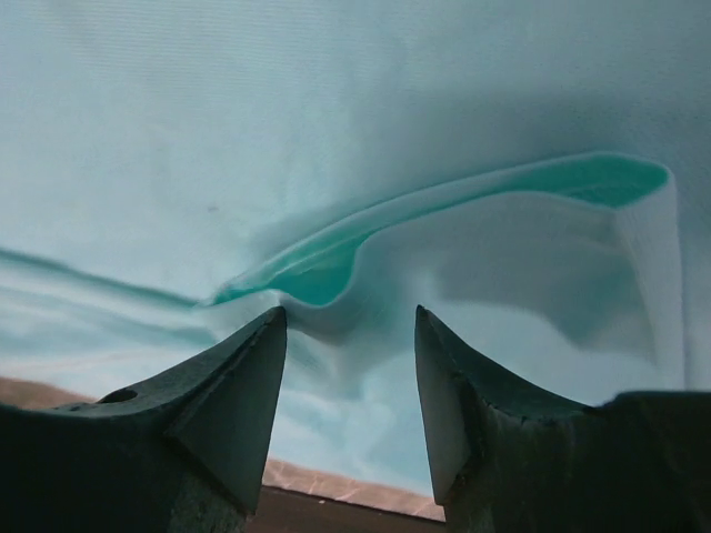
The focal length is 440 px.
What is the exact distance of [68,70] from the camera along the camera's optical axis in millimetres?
132

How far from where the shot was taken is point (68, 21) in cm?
12.2

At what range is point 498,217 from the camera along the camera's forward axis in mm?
130

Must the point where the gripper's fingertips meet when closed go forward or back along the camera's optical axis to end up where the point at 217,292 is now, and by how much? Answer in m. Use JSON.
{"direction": "forward", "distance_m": 0.035}

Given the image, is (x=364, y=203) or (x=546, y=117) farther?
(x=364, y=203)

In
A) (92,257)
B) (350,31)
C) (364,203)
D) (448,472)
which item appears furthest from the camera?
(92,257)

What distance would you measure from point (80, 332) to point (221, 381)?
194 mm

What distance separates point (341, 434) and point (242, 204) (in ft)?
0.42

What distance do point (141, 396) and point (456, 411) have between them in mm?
56

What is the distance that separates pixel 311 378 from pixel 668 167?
0.15 meters

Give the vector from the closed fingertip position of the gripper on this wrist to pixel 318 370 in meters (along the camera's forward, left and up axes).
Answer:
(0.042, 0.015, -0.028)

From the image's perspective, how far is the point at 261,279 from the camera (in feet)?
0.56

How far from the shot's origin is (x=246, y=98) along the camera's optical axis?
12.6cm

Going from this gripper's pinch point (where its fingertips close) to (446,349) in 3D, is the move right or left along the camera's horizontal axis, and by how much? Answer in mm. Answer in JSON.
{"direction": "right", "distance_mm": 25}

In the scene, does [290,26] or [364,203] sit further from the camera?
[364,203]

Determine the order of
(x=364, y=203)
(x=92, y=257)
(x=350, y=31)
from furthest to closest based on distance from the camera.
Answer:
(x=92, y=257) → (x=364, y=203) → (x=350, y=31)

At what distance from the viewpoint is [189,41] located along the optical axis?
118mm

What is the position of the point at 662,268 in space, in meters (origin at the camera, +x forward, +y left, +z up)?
(0.131, -0.090, -0.001)

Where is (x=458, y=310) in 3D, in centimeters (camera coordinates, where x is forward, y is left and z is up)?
(15.7, -3.4, -1.7)

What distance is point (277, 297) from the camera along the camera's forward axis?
16.8cm

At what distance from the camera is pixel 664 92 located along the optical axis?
0.334 feet

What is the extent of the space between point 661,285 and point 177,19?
6.32 inches

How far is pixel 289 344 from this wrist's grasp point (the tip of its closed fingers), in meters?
0.05

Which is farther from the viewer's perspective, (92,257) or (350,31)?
(92,257)

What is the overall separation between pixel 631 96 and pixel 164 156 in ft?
0.45

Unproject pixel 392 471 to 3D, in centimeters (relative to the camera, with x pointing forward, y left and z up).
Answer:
(22.8, -1.5, -10.9)

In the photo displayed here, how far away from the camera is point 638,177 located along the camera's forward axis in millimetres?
114
